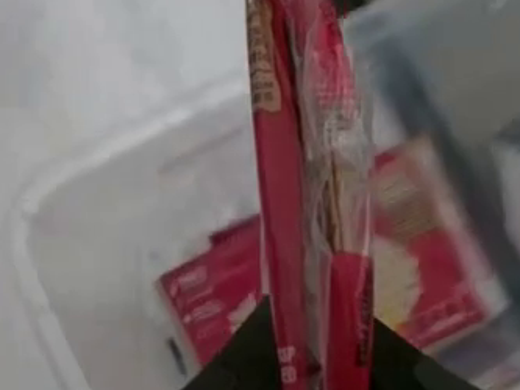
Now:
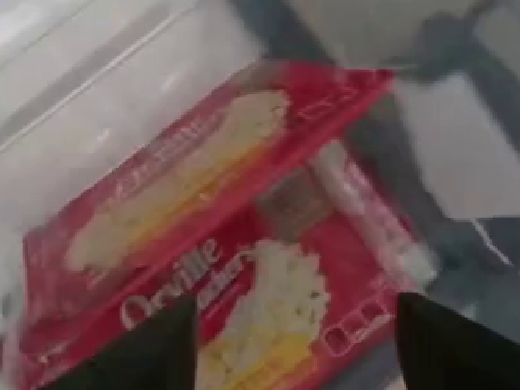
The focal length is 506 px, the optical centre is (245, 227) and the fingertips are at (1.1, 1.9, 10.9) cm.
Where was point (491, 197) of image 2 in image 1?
out of view
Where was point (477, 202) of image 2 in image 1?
out of view
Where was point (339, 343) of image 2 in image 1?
[424, 327]
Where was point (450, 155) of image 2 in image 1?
out of view
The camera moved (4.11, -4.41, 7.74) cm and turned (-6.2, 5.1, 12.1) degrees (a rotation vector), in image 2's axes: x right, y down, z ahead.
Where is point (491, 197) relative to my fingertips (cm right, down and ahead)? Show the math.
Match in image 1: out of view, so can't triangulate
Depth ≈ 19.9 cm
Right of the camera = (x − centre x) × depth ÷ focal length = (491 − 245) × 19.9 ÷ 506 = 9.7 cm
Down from the camera = (y − centre y) × depth ÷ focal length = (197 − 227) × 19.9 ÷ 506 = -1.2 cm
From the fingertips = (right, down, depth) − fingertips = (9.7, -1.2, 19.9) − (1.1, 1.9, 10.9) = (8.6, -3.1, 9.0) cm
Between the fingers? no
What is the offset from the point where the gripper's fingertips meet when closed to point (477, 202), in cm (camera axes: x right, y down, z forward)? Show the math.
Match in image 1: out of view, so can't triangulate
Depth ≈ 20.8 cm
Right of the camera = (x − centre x) × depth ÷ focal length = (477 − 245) × 20.8 ÷ 506 = 9.5 cm
Down from the camera = (y − centre y) × depth ÷ focal length = (202 − 227) × 20.8 ÷ 506 = -1.0 cm
From the fingertips = (right, down, depth) − fingertips = (9.5, -1.0, 20.8) − (1.1, 1.9, 10.9) = (8.4, -2.9, 9.9) cm
Between the fingers? no
